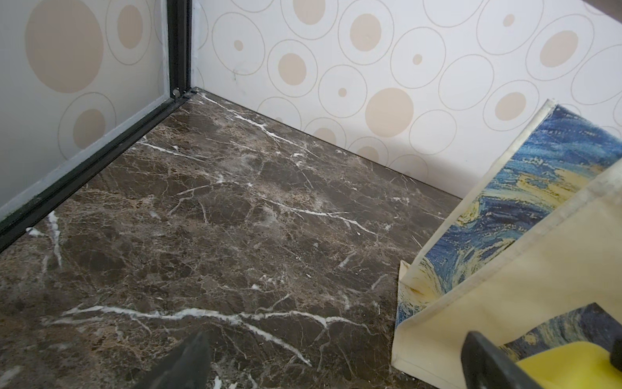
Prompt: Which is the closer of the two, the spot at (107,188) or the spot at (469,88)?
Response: The spot at (107,188).

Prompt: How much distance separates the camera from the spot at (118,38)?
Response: 41.7 centimeters.

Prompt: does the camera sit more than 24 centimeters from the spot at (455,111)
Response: Yes.

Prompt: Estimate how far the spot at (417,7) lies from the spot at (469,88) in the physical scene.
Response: 18.3 centimeters.

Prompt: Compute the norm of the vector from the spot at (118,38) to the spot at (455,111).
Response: 60.8 centimeters.

